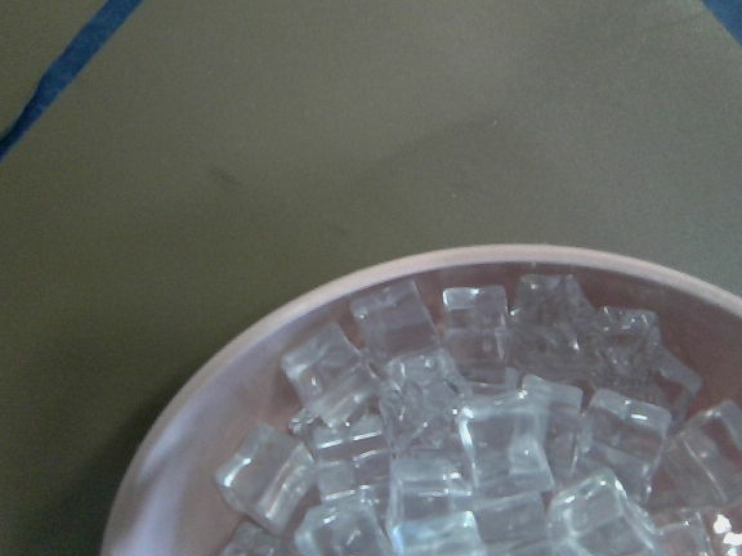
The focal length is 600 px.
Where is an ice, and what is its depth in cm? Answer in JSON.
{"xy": [263, 481], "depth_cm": 18.9}
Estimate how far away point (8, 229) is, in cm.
23.3
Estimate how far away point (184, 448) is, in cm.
15.7
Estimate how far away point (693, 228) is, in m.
0.221
